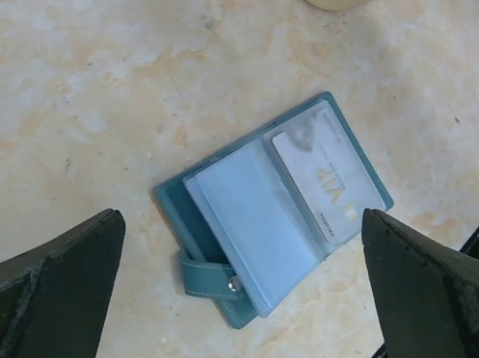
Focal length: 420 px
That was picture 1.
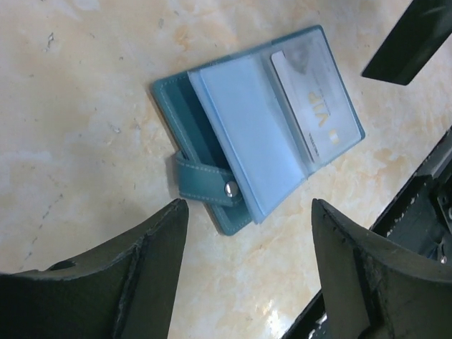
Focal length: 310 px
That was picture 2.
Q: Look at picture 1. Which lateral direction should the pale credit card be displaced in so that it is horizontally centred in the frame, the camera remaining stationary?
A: left
